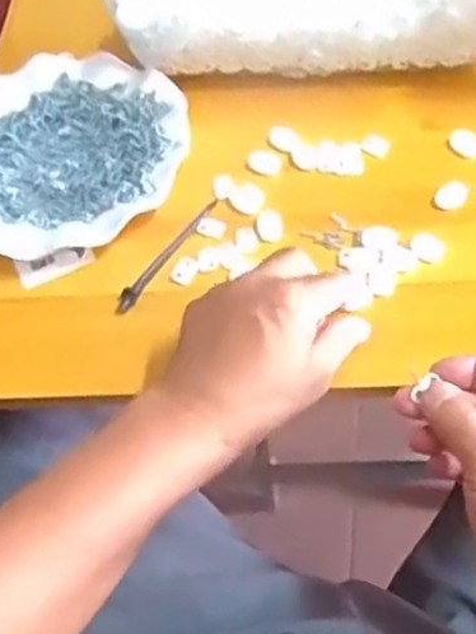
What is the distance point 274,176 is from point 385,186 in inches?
3.11

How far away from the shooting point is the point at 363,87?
62.8 centimetres

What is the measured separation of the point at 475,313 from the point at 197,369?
0.181 m

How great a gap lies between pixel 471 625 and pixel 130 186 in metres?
0.365

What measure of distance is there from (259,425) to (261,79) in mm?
321

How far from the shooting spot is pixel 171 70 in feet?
2.103

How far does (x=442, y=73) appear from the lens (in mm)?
622

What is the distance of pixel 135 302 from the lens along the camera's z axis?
548 millimetres

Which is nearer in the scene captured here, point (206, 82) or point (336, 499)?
point (206, 82)

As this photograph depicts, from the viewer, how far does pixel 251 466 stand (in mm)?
926

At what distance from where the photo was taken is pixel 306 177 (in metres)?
0.583

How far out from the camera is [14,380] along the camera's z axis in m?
0.547

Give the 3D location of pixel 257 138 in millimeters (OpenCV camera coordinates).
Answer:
(17, -128, 614)

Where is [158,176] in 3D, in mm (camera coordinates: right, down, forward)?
(-51, -93, 576)

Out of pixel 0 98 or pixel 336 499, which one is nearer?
pixel 0 98

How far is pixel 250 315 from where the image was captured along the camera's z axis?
1.445 feet

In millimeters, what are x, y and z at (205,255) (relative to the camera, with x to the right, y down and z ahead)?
(-20, -40, 559)

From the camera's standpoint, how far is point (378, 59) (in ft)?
1.986

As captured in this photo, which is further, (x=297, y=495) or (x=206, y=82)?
(x=297, y=495)

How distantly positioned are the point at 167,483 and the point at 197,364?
0.066 metres

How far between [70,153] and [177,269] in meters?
0.135
